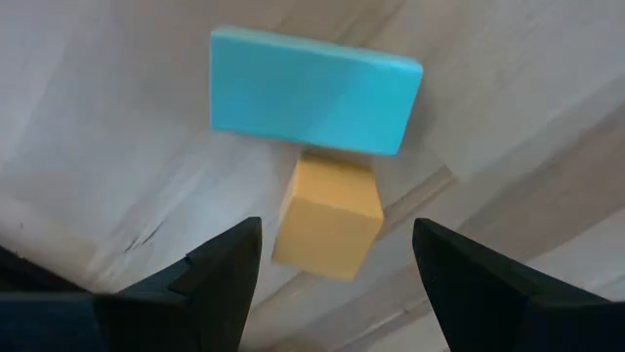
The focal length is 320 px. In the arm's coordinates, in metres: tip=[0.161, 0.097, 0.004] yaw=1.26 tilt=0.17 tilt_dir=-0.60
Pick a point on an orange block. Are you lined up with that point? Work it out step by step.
Orange block: pixel (327, 217)
Where the gripper would land: (343, 234)
Gap right in the picture ≈ -0.006 m
Gap up in the picture ≈ 0.013 m
Picture right, in the arm's axes = (cos(yaw), sin(yaw)) = (cos(1.26), sin(1.26)) = (0.306, 0.952)
Picture up, in the arm's axes = (-sin(yaw), cos(yaw)) = (-0.952, 0.306)
Move = gap right × picture right + gap up × picture up = -0.006 × (0.306, 0.952) + 0.013 × (-0.952, 0.306) = (-0.014, -0.002) m
Goal = tip + move = (0.161, 0.097) + (-0.014, -0.002) = (0.147, 0.095) m
Length of the move = √((-0.014)² + (-0.002)²) = 0.014 m
Lined up (within 0.02 m)? 0.014 < 0.02, so yes
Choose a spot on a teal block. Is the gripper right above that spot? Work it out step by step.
Teal block: pixel (312, 92)
Where the gripper would land: (343, 234)
Gap right in the picture ≈ -0.011 m
Gap up in the picture ≈ 0.047 m
Picture right, in the arm's axes = (cos(yaw), sin(yaw)) = (cos(1.26), sin(1.26)) = (0.306, 0.952)
Picture up, in the arm's axes = (-sin(yaw), cos(yaw)) = (-0.952, 0.306)
Move = gap right × picture right + gap up × picture up = -0.011 × (0.306, 0.952) + 0.047 × (-0.952, 0.306) = (-0.048, 0.004) m
Goal = tip + move = (0.161, 0.097) + (-0.048, 0.004) = (0.113, 0.101) m
Length of the move = √((-0.048)² + 0.004²) = 0.048 m
Lined up (within 0.02 m)? 0.048 ≥ 0.02, so no
